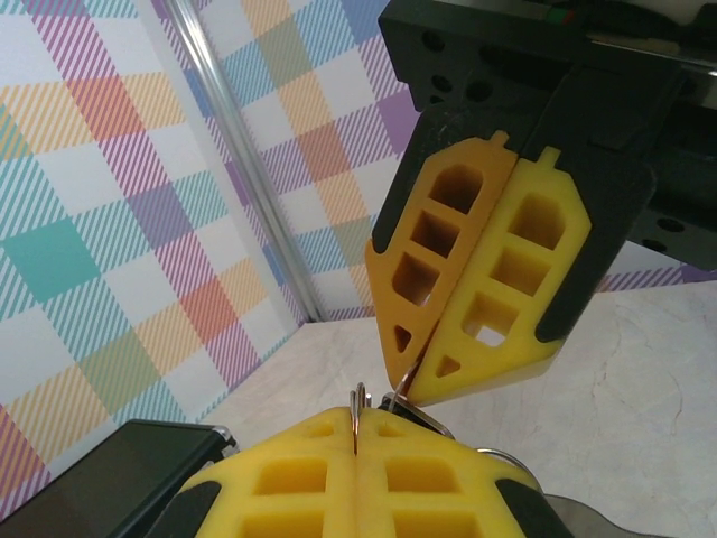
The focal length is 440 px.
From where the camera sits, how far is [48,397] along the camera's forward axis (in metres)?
0.540

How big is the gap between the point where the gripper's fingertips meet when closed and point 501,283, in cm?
4.5

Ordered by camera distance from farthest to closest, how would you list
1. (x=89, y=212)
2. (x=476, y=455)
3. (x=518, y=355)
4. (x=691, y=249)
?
(x=89, y=212) > (x=691, y=249) > (x=518, y=355) > (x=476, y=455)

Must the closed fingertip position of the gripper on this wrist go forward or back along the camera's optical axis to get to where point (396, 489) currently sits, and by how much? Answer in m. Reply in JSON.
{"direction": "back", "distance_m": 0.022}

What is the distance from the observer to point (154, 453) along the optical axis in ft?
1.573

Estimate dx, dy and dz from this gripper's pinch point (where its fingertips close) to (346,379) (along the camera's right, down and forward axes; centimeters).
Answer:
(-0.8, 11.7, 52.1)

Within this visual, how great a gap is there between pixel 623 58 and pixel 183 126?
2.607 ft

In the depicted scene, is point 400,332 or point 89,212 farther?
point 89,212

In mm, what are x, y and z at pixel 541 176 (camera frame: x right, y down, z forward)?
(40, -20, 91)

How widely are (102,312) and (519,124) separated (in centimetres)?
64.9

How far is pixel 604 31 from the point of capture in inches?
3.82

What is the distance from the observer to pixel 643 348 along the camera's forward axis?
44.6cm

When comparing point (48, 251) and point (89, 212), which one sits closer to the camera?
point (48, 251)

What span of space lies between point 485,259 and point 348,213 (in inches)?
28.65

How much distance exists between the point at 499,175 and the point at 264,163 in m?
0.810

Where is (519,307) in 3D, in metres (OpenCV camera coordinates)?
(0.035, 0.008, 0.093)

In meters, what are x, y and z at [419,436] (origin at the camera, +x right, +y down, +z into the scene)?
(0.012, 0.029, 0.077)

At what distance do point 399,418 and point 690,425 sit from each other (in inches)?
14.91

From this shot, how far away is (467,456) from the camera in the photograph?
70 mm

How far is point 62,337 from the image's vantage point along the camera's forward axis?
564 mm

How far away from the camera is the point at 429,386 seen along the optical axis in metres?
0.103

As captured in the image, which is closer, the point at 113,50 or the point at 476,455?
the point at 476,455

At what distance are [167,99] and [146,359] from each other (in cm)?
43.8

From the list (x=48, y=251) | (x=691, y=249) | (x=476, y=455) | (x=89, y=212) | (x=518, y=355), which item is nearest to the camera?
(x=476, y=455)

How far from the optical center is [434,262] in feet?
0.334

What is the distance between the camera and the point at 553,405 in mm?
419

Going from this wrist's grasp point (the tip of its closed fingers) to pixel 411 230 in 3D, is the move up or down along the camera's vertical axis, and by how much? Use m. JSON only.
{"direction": "up", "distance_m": 0.045}
